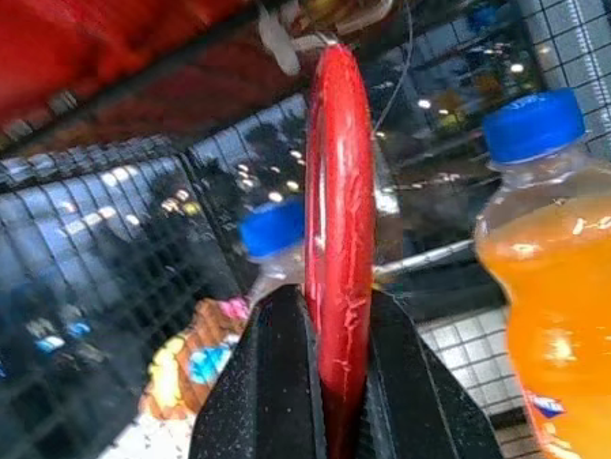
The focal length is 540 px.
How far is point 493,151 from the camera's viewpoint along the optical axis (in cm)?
19.5

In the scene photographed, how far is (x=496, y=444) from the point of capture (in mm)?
65

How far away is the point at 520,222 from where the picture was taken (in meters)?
0.185

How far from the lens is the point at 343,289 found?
0.222 feet

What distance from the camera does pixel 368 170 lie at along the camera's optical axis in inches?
2.77

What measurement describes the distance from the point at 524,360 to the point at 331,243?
0.159 m

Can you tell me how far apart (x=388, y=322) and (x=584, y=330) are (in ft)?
0.431

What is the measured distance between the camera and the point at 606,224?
0.170 meters

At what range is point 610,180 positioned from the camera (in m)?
0.182

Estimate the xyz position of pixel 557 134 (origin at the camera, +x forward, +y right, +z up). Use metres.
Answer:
(0.181, 0.081, 0.031)

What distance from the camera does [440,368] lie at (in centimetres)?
7.4

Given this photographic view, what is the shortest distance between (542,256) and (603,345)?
0.117 ft

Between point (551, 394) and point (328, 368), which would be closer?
point (328, 368)

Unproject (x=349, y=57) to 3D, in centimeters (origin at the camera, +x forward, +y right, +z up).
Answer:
(7.6, 0.6, 2.3)

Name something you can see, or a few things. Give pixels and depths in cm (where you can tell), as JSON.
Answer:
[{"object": "red bag", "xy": [14, 57]}, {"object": "orange soda bottle", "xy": [592, 330], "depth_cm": 18.1}, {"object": "red bottle opener", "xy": [338, 207], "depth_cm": 6.9}, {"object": "white clip", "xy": [286, 36]}, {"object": "wire rack", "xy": [109, 249]}]

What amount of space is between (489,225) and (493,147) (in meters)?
0.027

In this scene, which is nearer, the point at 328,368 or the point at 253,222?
the point at 328,368
